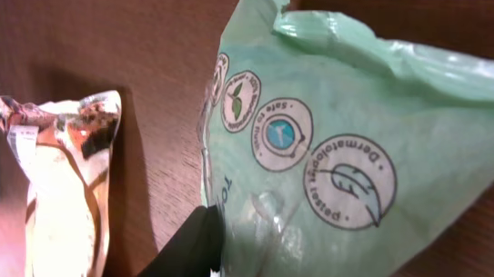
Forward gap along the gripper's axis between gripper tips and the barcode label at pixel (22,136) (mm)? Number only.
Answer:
114
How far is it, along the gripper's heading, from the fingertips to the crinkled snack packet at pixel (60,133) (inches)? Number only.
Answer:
3.7
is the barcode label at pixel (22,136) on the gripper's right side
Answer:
No
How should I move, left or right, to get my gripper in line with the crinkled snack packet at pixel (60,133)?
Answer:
left
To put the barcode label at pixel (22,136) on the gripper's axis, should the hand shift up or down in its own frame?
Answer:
down
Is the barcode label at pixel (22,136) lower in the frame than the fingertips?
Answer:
No
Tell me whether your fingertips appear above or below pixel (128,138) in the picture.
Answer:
Below
